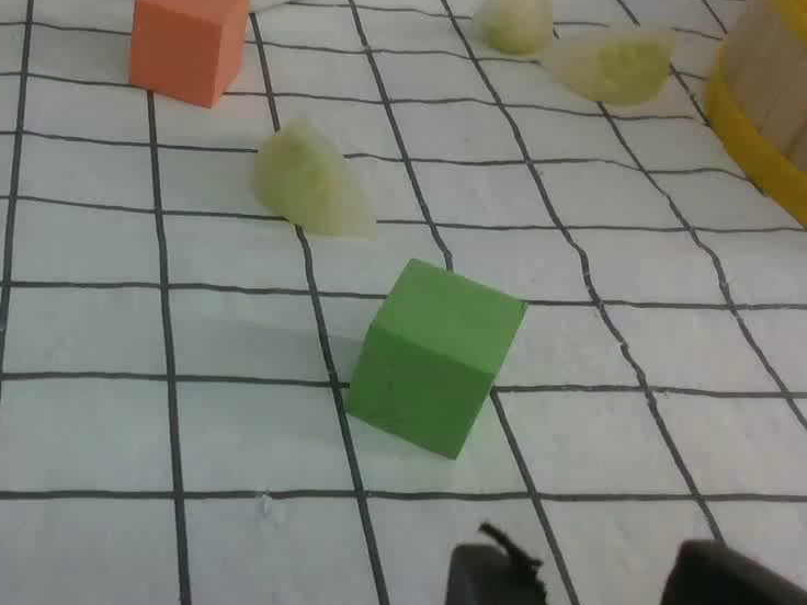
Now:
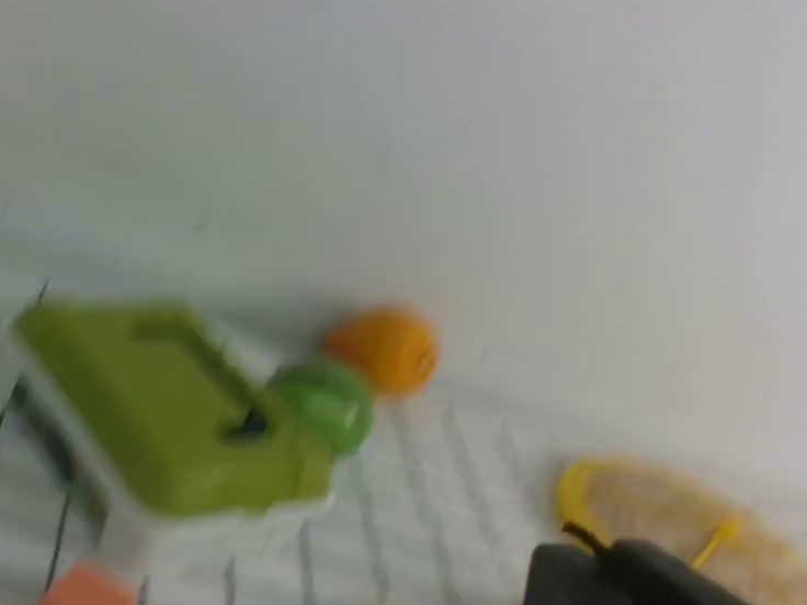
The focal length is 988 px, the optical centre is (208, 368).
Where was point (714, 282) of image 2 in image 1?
out of view
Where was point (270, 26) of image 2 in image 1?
out of view
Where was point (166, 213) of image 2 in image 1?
out of view
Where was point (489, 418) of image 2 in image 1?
out of view
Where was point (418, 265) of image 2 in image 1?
out of view
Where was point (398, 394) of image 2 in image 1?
out of view
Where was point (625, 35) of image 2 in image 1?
out of view
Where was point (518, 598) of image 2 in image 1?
out of view
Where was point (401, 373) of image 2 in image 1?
out of view
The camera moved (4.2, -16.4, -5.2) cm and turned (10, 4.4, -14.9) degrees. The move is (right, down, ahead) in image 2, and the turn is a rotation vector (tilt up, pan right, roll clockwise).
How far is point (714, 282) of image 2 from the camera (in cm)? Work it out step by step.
In image 1: out of view, so can't triangulate
Depth ≈ 67.6 cm
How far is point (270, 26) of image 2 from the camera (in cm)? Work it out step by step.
In image 1: out of view, so can't triangulate
Depth ≈ 58.1 cm
